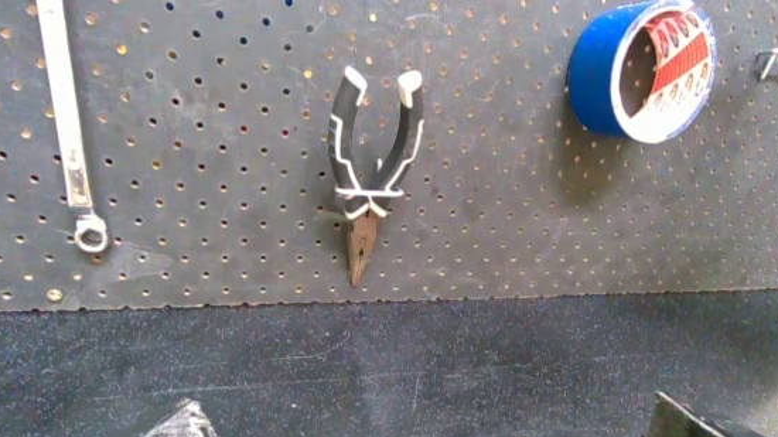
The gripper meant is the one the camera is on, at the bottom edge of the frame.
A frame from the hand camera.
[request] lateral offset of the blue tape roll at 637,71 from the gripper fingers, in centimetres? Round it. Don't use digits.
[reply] Fifteen centimetres to the right.
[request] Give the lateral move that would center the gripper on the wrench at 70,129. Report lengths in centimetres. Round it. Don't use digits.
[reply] Twenty-one centimetres to the left.
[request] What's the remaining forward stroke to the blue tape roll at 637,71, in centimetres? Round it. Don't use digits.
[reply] Thirty-two centimetres.
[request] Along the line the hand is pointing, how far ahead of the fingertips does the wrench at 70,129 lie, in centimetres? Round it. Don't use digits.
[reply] Eighteen centimetres.
